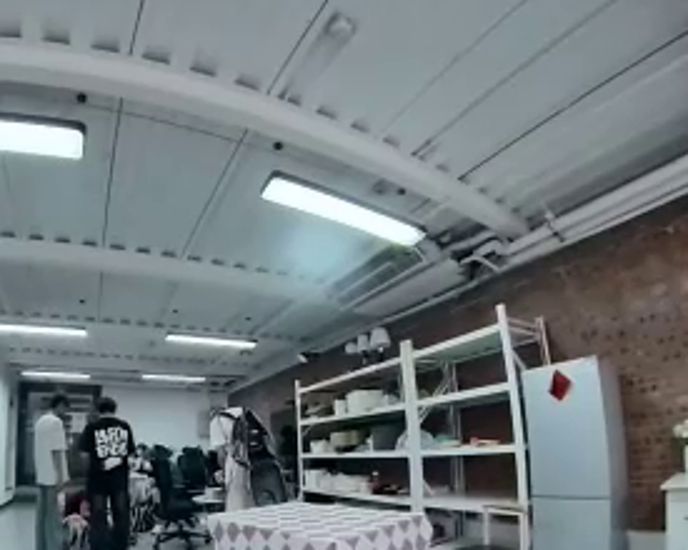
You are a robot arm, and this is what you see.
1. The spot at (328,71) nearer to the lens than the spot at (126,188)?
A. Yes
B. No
A. Yes
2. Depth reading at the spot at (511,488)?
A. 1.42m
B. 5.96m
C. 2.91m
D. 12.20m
C. 2.91m
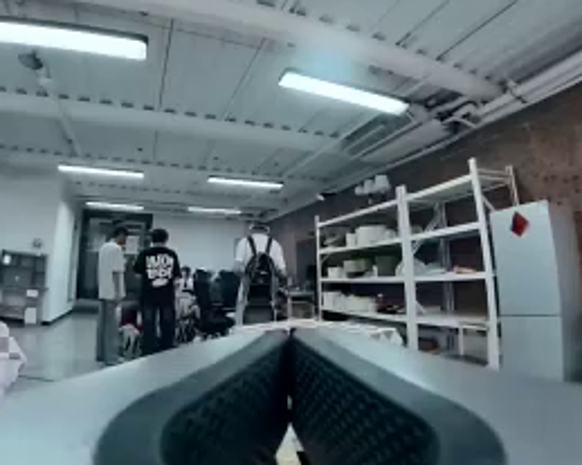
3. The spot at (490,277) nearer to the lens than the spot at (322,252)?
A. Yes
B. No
A. Yes
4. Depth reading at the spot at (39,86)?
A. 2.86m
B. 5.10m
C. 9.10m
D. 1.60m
A. 2.86m
